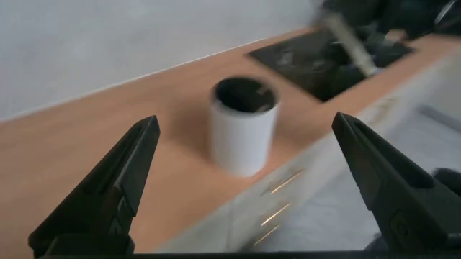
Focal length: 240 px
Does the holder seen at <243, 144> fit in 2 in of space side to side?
no
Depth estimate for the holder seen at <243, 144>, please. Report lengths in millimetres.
489 mm
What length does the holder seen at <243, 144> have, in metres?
0.226 m
